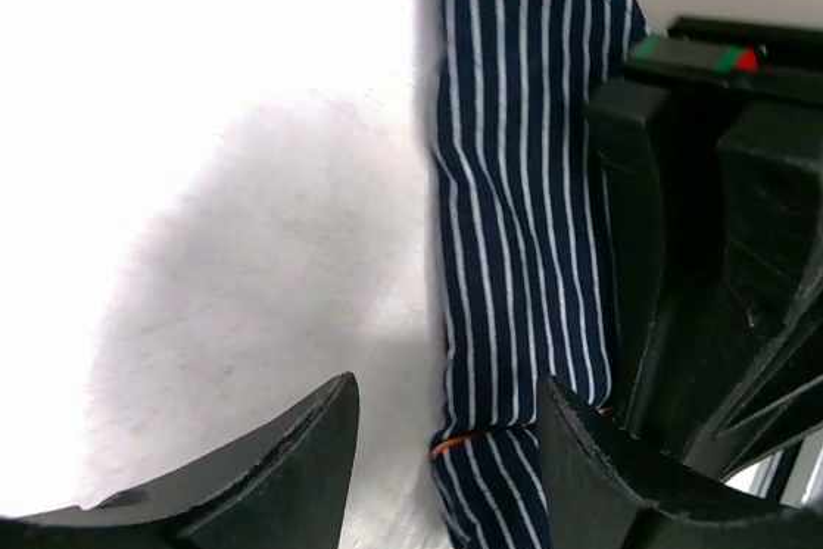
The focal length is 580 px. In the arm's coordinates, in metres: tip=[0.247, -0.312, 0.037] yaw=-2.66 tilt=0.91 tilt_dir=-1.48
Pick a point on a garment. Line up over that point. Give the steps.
Garment: pixel (538, 31)
Going straight down, the gripper lands at: (417, 372)
Gap right in the picture: about 0.031 m
Gap up in the picture: about 0.099 m
Picture right, in the arm's axes = (cos(yaw), sin(yaw)) = (cos(-2.66), sin(-2.66)) = (-0.886, -0.463)
Picture up, in the arm's axes = (-sin(yaw), cos(yaw)) = (0.463, -0.886)
Move = gap right * picture right + gap up * picture up = 0.031 * (-0.886, -0.463) + 0.099 * (0.463, -0.886) = (0.018, -0.102) m
Goal = tip + move = (0.247, -0.312) + (0.018, -0.102) = (0.265, -0.414) m
Length of the move = sqrt(0.018^2 + (-0.102)^2) = 0.104 m
Lined up to begin with (within 0.02 m)? 0.104 >= 0.02, so no
